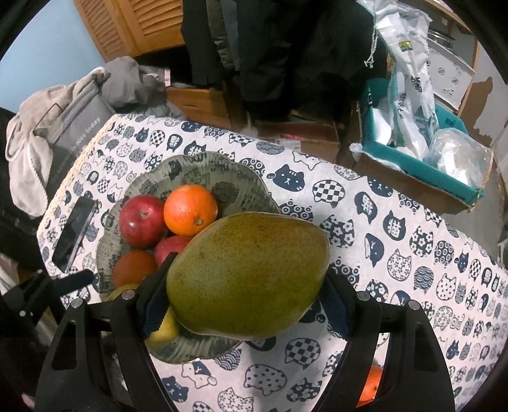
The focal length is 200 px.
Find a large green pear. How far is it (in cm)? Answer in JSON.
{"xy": [246, 279], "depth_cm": 7.6}
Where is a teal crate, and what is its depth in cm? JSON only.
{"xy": [376, 89], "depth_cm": 34.1}
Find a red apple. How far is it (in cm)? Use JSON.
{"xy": [142, 215], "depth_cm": 20.6}
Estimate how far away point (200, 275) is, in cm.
7.8
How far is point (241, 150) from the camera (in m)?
0.268
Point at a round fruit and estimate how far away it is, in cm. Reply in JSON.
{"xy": [191, 206], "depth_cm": 20.0}
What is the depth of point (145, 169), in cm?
31.2
